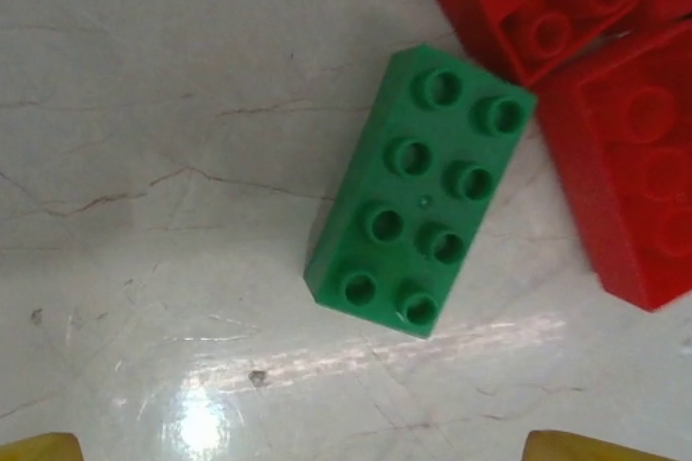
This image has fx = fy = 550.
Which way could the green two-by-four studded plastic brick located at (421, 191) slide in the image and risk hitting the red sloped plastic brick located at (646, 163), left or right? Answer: Right
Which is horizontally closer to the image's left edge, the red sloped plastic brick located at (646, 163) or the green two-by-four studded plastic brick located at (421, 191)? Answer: The green two-by-four studded plastic brick
